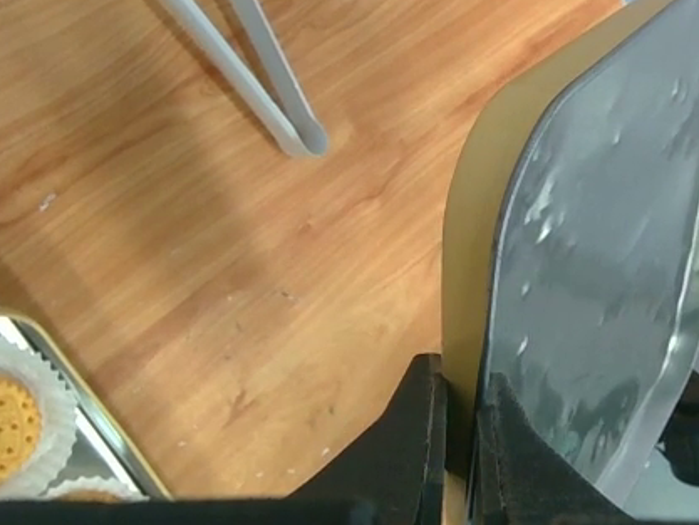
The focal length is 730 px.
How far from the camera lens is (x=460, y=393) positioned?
4.70 inches

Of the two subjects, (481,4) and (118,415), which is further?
(481,4)

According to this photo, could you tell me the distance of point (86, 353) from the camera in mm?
377

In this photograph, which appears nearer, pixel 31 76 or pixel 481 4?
pixel 31 76

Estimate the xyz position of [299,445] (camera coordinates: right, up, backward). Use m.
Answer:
(-0.030, -0.113, -0.453)

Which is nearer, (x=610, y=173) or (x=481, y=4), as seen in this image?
(x=610, y=173)

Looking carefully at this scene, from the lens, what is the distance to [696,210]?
9.79 inches

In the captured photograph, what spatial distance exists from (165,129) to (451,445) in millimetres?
336

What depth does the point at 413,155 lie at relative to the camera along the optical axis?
1.643 ft

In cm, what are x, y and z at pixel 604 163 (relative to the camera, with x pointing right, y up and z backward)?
(6.2, 2.4, -17.1)

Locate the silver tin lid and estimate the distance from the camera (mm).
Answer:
[612, 220], 186 mm

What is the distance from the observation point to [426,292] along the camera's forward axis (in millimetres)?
513

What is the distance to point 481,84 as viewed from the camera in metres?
0.539

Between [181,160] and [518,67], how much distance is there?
0.965 feet

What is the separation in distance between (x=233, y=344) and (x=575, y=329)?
0.884 feet

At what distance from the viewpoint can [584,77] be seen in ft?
0.443

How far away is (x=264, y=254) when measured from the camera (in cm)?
43.4

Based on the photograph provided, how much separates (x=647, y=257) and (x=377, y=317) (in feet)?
0.924
